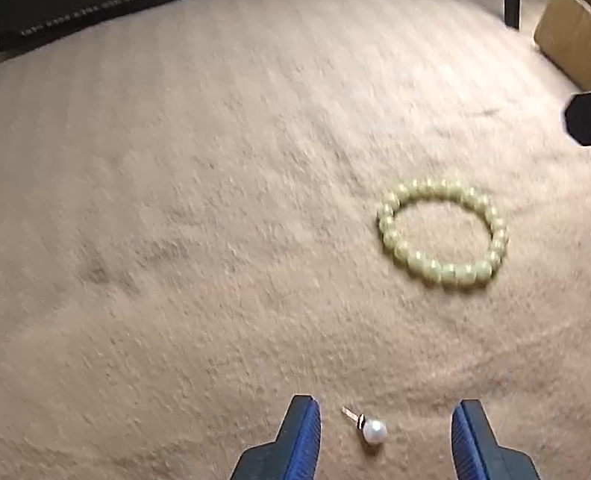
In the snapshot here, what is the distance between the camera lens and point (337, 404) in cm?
16.0

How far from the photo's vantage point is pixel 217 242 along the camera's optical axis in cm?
20.2

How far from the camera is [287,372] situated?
16.8cm

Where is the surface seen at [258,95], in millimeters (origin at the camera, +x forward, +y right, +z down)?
(261, -24, -85)

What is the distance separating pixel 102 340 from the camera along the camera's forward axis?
0.176 meters

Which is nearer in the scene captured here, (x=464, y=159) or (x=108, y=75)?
(x=464, y=159)

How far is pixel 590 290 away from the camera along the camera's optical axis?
18.5cm

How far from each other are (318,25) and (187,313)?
23.3cm

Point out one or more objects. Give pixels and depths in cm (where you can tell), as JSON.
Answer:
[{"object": "pale yellow bead bracelet", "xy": [445, 234]}, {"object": "small pearl stud earring", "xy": [371, 429], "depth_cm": 15.0}]

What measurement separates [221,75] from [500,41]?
8.42 inches

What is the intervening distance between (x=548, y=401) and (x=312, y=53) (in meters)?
0.248

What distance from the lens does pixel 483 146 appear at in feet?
0.783

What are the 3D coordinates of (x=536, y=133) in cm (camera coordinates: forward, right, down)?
(24.8, 14.3, -6.9)

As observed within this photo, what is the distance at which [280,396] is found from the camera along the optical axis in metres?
0.162

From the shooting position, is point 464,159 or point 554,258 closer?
point 554,258

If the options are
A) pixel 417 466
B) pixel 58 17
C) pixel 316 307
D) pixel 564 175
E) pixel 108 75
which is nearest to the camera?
pixel 417 466

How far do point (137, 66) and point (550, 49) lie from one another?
0.300m

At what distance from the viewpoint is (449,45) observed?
30.2 centimetres
